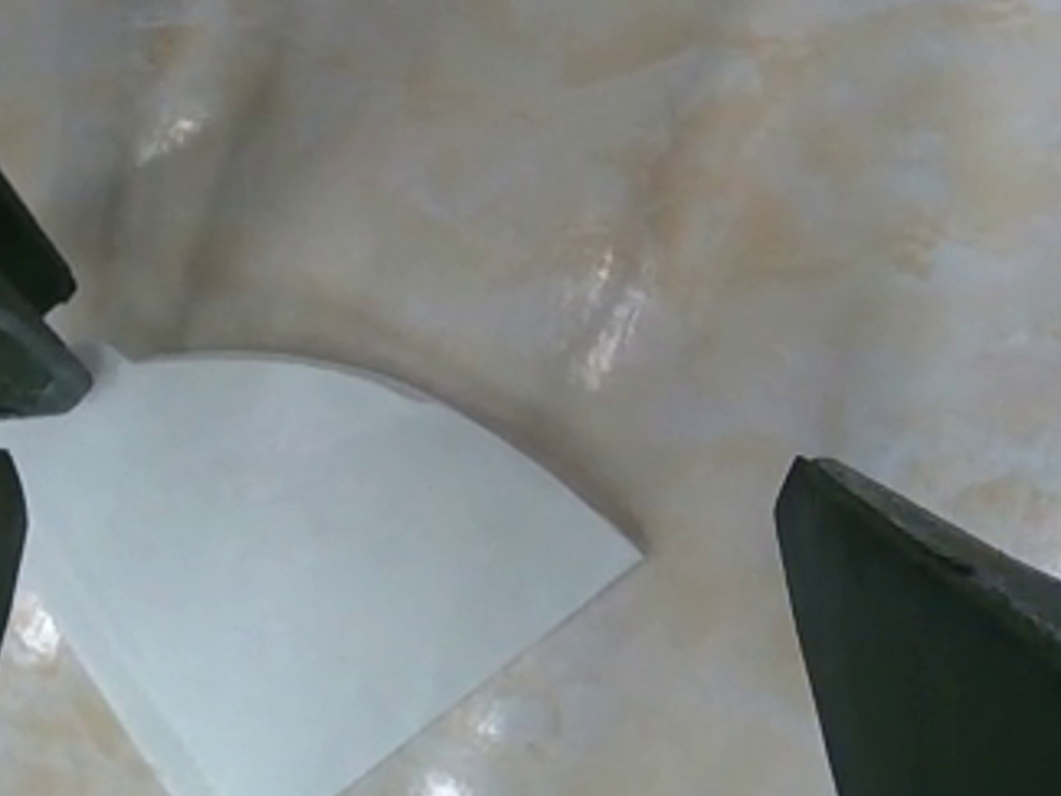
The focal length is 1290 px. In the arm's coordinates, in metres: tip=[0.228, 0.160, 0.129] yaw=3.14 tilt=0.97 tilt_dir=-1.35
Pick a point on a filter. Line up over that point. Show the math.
Filter: pixel (319, 594)
Going straight down, the gripper lands at: (583, 444)
Offset right in the image ~ -0.058 m
Offset up in the image ~ -0.033 m
Image right, in the arm's axes = (cos(yaw), sin(yaw)) = (cos(3.14), sin(3.14)) = (-1.000, 0.002)
Image up, in the arm's axes = (-sin(yaw), cos(yaw)) = (-0.002, -1.000)
Move = offset right * image right + offset up * image up = -0.058 * (-1.000, 0.002) + (-0.033) * (-0.002, -1.000) = (0.058, 0.033) m
Target = tip + move = (0.228, 0.160) + (0.058, 0.033) = (0.286, 0.193) m
Length of the move = sqrt(0.058**2 + 0.033**2) = 0.067 m
Lined up already (within 0.02 m)? 0.067 >= 0.02, so no
